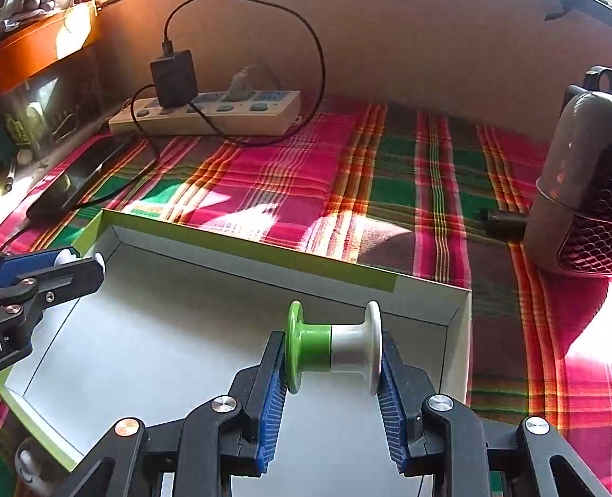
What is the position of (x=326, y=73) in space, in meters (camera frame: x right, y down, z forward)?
(0.023, -0.226, 0.377)

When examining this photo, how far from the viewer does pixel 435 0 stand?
0.266 metres

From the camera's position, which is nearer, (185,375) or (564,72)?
(185,375)

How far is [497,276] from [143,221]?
23.4 cm

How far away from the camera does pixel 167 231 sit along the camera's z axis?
0.622 feet

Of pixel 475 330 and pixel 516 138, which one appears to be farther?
pixel 516 138

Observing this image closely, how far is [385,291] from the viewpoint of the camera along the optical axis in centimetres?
16.3

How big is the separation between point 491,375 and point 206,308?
0.165 m

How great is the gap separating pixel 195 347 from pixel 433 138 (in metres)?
0.302

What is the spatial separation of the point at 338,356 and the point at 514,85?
38.9cm

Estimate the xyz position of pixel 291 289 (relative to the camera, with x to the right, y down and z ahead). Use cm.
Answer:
(-0.8, 2.4, 18.7)

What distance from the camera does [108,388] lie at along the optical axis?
0.149 metres

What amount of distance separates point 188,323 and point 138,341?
34 millimetres

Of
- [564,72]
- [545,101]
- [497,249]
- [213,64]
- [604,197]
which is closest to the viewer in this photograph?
[604,197]

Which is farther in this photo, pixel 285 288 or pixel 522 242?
pixel 522 242

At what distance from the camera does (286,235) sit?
22.3cm

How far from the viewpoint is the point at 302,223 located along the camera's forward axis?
231mm

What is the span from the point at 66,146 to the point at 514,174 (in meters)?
0.611

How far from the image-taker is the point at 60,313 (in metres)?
0.174

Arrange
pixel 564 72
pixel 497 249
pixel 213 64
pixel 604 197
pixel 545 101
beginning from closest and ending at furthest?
pixel 604 197, pixel 497 249, pixel 564 72, pixel 545 101, pixel 213 64

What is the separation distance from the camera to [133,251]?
0.712ft

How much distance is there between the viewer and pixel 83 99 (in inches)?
16.53

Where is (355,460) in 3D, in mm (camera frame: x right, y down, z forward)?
(21, 95, 123)
